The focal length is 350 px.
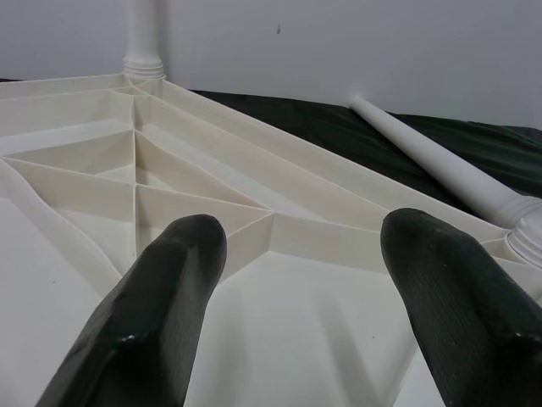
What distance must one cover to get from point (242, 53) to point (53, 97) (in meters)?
0.275

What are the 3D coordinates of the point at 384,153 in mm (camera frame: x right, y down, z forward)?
(142, -64, 464)

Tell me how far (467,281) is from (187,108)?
42.1 cm

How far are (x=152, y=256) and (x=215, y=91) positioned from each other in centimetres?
52.6

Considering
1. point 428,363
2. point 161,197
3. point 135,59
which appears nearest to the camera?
point 428,363

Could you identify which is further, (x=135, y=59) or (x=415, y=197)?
(x=135, y=59)

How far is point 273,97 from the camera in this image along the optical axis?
58.5cm

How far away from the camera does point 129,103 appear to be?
40.1 cm

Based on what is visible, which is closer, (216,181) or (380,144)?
(216,181)

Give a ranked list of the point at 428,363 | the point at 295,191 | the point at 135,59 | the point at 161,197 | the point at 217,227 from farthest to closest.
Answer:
the point at 135,59 → the point at 295,191 → the point at 161,197 → the point at 217,227 → the point at 428,363

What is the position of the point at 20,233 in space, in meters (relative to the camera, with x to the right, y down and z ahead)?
(-0.162, 0.021, 0.215)

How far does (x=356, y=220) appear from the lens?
0.296 metres

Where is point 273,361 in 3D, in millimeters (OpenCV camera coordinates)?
(-3, 84, 180)

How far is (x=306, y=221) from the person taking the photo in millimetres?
255

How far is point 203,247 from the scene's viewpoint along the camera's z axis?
3.41 inches

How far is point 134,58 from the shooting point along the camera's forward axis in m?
0.449

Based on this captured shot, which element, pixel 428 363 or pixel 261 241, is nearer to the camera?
pixel 428 363

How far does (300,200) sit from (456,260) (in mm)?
251

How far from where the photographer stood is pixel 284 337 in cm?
19.4

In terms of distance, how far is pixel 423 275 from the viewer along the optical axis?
80mm

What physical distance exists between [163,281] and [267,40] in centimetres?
53.8

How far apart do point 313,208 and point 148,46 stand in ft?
1.063

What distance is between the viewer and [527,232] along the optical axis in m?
0.246
